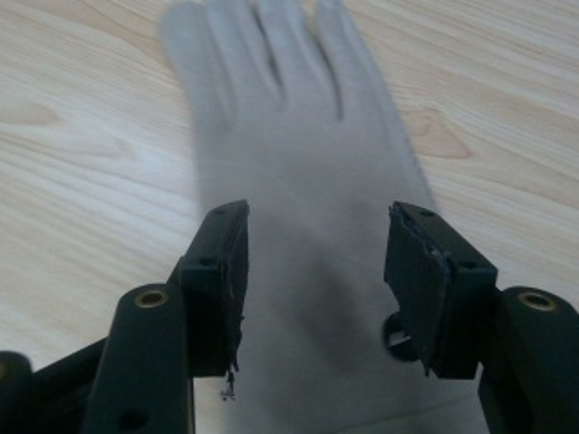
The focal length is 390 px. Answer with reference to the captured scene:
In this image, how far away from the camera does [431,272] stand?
0.080 meters

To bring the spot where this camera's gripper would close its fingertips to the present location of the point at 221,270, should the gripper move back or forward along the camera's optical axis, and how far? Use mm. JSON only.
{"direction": "back", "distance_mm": 40}

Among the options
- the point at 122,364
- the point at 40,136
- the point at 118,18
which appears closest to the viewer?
the point at 122,364

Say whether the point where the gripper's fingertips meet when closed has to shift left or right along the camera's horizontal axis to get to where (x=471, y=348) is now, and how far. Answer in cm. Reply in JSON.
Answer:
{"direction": "right", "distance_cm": 2.9}

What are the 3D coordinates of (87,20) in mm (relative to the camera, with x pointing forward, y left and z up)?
(186, 97, 95)

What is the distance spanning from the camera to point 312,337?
0.126 m

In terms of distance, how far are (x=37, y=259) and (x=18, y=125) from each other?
62mm

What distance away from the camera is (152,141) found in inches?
6.27

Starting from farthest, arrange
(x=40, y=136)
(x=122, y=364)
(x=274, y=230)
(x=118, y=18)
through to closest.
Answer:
(x=118, y=18) > (x=40, y=136) > (x=274, y=230) > (x=122, y=364)

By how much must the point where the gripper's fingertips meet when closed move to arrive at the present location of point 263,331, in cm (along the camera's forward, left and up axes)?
(1.4, 1.4, -3.0)

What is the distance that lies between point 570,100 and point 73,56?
22.9cm

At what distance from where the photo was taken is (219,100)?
163 millimetres

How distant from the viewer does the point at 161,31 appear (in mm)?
182

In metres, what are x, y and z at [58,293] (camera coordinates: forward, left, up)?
(0.132, 0.079, -0.026)

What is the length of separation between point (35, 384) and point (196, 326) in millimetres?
27

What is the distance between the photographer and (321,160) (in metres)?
0.149

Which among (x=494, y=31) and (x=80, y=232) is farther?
(x=494, y=31)

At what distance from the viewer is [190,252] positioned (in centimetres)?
7.8

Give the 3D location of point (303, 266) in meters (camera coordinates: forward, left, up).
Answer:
(0.135, -0.004, -0.017)

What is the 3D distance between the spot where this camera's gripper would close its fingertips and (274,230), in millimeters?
26

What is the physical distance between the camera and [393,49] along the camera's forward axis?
0.622ft

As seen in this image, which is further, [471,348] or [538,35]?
[538,35]

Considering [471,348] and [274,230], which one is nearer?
[471,348]

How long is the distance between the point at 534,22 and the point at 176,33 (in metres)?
0.181

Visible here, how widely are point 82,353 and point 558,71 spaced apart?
226mm

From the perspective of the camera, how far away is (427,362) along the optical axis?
3.17 inches
